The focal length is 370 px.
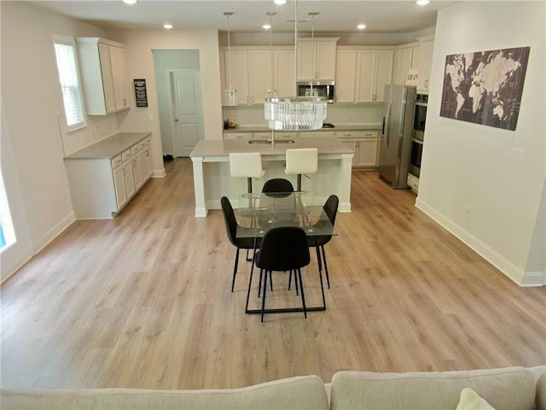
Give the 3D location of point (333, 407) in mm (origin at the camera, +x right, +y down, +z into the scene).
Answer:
(221, 734, 1345)

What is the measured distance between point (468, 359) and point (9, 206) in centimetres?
433

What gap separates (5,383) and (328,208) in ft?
8.79

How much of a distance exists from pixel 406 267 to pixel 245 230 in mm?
1815

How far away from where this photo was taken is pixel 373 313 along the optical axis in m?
3.05

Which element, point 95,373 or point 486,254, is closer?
point 95,373

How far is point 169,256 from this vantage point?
4062 millimetres

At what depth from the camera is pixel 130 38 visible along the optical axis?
6570mm

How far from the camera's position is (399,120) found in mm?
6234

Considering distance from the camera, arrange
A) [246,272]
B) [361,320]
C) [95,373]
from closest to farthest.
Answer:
[95,373] < [361,320] < [246,272]

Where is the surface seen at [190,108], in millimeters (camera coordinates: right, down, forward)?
(-1950, -2273, 8797)

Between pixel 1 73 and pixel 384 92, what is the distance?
6.18 meters

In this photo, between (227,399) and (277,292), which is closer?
(227,399)

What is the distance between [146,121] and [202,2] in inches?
130

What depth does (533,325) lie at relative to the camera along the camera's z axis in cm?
289

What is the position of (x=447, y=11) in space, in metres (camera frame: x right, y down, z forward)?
(2.15, -2.38, 4.57)

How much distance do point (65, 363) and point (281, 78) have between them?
6153 mm

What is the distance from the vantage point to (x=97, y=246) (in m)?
4.32

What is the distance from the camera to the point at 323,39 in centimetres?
697

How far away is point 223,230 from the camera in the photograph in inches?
187

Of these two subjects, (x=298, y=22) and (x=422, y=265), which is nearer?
(x=422, y=265)

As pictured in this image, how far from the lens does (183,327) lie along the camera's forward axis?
2.89 meters

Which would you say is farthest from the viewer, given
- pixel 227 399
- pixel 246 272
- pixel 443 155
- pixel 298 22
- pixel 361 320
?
pixel 298 22
